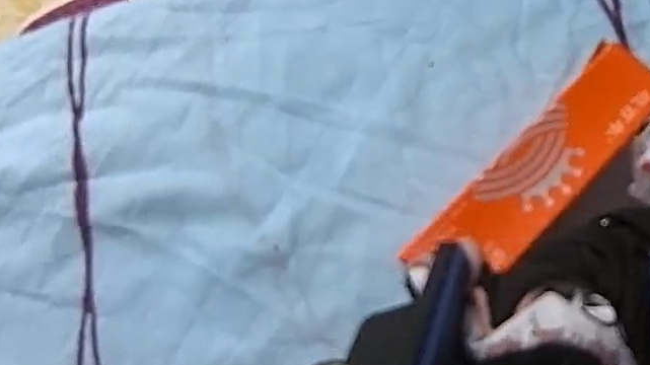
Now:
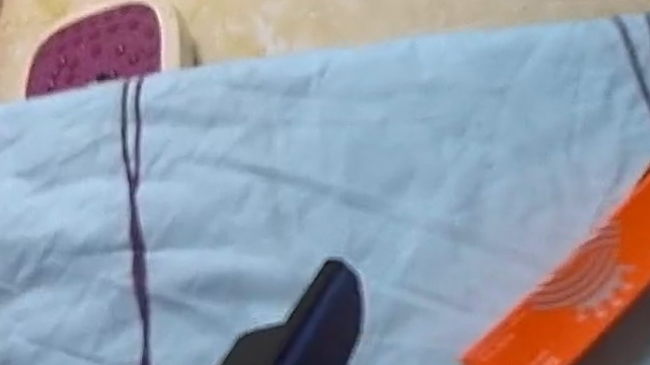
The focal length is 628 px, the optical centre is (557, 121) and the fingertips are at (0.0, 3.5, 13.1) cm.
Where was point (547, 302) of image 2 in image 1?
[489, 191]
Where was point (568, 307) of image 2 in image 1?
[513, 196]
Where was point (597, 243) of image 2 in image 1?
[543, 127]
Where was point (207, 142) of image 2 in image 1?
[149, 65]
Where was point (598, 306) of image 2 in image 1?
[546, 193]
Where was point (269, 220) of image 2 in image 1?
[208, 135]
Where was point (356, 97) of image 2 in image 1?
[296, 7]
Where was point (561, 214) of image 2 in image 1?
[508, 109]
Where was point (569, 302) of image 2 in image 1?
[514, 190]
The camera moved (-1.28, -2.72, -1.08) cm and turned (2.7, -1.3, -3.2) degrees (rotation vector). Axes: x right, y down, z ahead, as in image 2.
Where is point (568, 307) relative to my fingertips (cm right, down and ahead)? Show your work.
Same point in image 1: (513, 196)
Lens distortion: too large to triangulate
Estimated depth ≈ 17.7 cm
Right of the camera ≈ 0.3 cm
Down from the camera ≈ 5.4 cm
From the fingertips = (right, down, depth) − fingertips = (0.3, 5.4, 17.7) − (0.0, 3.5, 13.1) = (0.3, 1.9, 4.6) cm
Between the fingers? no
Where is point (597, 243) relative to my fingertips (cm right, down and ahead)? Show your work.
Same point in image 1: (543, 127)
Lens distortion: small
Without the rotation = (543, 127) rotated by (-2.7, 1.3, 3.2) degrees = (556, 156)
Parallax in y = 156 − 243 = -87 px
Pixels from centre = 156 − 121 = 35 px
Depth = (focal length × move down − pixels from centre × move ahead) ÷ parallax = (628 × (-2.72) − 35 × (-1.08)) ÷ (-87) = (-1708.16 − (-37.8)) ÷ (-87) = -1670.36 ÷ (-87) = 19.2 cm
Right of the camera = (x − centre x) × depth ÷ focal length = (597 − 557) × 19.2 ÷ 628 = 1.2 cm
Down from the camera = (y − centre y) × depth ÷ focal length = (243 − 121) × 19.2 ÷ 628 = 3.7 cm
From the fingertips = (right, down, depth) − fingertips = (1.2, 3.7, 19.2) − (0.0, 3.5, 13.1) = (1.2, 0.2, 6.1) cm
Between the fingers? no
